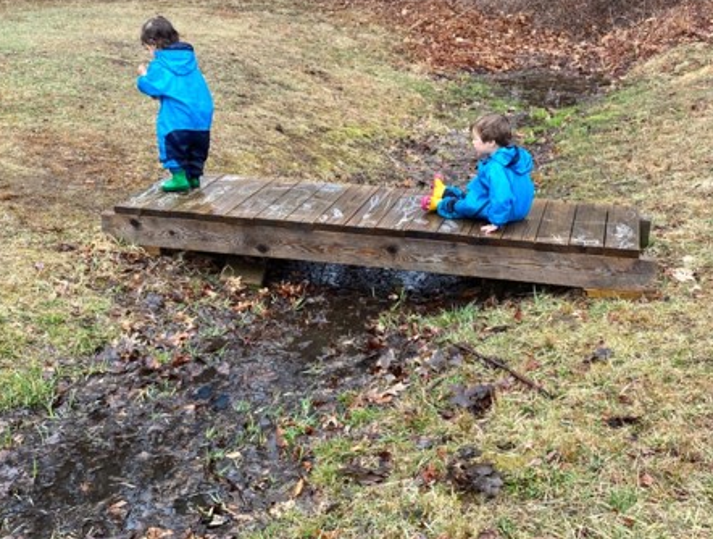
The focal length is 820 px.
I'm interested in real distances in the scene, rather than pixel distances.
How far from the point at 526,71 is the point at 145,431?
452 inches

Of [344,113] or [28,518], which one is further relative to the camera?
[344,113]

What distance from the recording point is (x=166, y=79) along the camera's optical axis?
6412mm

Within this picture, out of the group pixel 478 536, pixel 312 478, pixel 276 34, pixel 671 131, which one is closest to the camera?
pixel 478 536

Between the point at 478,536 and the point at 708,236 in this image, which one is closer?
the point at 478,536

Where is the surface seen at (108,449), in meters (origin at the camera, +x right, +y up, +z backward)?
(-1.40, -1.01, -4.76)

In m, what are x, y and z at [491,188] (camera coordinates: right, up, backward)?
(0.95, 0.57, -5.72)

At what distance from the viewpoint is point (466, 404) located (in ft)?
15.7

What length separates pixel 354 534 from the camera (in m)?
3.85

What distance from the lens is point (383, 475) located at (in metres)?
4.28

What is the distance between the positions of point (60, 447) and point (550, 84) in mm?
11020

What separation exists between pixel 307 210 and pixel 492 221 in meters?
1.47

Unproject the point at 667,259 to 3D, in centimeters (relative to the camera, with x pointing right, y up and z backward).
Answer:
(238, 8, -620)

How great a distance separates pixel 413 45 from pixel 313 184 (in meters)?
9.36

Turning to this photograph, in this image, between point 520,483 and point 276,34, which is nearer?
point 520,483

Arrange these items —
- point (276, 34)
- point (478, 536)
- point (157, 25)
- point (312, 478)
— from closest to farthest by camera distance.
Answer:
point (478, 536)
point (312, 478)
point (157, 25)
point (276, 34)

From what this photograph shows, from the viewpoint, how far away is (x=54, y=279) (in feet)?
20.3

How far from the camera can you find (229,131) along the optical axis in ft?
31.0

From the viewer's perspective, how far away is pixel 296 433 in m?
4.82

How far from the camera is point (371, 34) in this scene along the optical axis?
15982 mm

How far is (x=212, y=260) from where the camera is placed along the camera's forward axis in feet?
22.6

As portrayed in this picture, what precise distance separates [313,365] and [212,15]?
498 inches

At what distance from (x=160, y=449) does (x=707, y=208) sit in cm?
508
